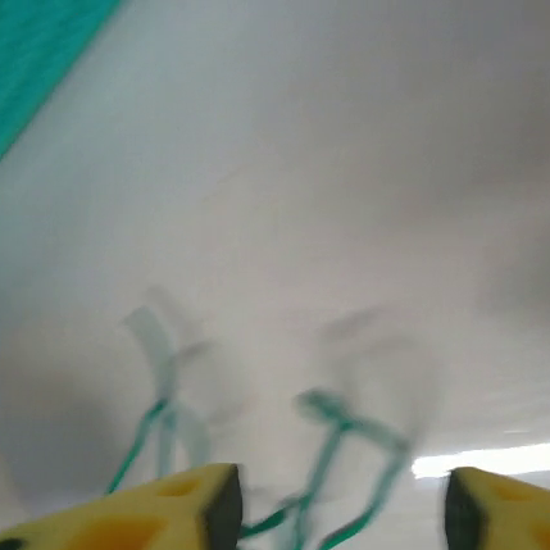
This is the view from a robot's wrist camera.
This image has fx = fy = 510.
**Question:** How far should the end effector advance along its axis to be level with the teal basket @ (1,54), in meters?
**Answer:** Approx. 0.095 m.

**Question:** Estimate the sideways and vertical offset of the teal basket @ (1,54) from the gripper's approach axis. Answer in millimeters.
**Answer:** Go 101 mm to the left and 73 mm up.

